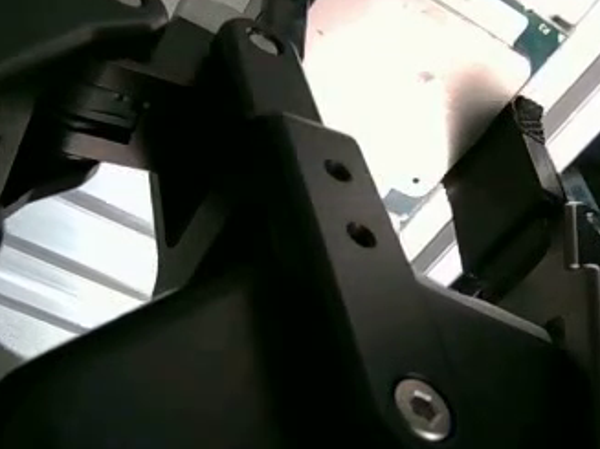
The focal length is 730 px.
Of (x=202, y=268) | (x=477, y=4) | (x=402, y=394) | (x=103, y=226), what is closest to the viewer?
(x=402, y=394)

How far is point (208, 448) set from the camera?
0.065m

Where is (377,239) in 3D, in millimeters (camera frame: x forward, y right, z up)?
(86, 9, -2)

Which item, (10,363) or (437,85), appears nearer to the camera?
(10,363)

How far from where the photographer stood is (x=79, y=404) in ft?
0.206

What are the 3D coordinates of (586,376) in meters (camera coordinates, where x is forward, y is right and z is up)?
(0.090, 0.036, -0.019)

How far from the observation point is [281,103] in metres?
0.104

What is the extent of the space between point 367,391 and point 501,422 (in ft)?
0.081

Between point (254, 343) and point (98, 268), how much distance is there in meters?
0.259

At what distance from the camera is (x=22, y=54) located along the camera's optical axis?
0.089 m

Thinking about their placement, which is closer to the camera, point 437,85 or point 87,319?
point 437,85

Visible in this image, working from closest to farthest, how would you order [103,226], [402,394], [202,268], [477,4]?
[402,394], [202,268], [477,4], [103,226]

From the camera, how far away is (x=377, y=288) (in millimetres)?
79

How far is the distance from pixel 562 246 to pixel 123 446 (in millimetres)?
83

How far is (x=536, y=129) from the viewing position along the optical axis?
15.3 centimetres

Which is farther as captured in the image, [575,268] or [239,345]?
[575,268]

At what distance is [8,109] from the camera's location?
0.092m

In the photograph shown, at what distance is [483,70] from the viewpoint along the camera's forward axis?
15.0 cm

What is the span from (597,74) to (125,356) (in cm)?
22.8

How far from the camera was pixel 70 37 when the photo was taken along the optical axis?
0.096m

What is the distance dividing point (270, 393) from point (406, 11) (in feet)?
0.308

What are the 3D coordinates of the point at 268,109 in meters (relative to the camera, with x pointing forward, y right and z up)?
(0.101, -0.004, 0.016)
